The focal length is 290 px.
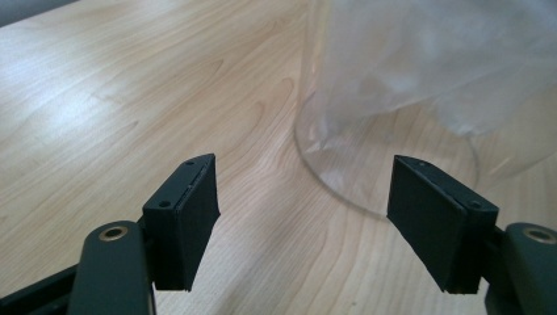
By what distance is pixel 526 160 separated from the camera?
0.220 m

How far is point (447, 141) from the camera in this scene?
225mm

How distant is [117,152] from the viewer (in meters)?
0.189

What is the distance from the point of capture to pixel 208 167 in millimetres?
92

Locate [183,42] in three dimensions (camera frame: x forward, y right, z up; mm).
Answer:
(274, -92, 111)

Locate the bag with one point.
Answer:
(448, 59)

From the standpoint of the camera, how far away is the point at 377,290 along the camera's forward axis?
151mm

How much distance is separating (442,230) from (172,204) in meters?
0.068

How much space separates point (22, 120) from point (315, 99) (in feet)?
0.711

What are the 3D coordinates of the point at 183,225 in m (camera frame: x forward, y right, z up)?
(0.071, -0.024, -0.017)

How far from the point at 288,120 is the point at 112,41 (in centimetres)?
18.7

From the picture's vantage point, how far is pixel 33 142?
188mm

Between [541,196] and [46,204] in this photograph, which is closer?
[46,204]

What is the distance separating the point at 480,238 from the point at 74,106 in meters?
0.253

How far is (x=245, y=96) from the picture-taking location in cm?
23.5

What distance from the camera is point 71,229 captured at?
6.13 inches

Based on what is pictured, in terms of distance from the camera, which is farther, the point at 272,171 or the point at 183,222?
the point at 272,171

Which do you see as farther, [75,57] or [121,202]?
[75,57]
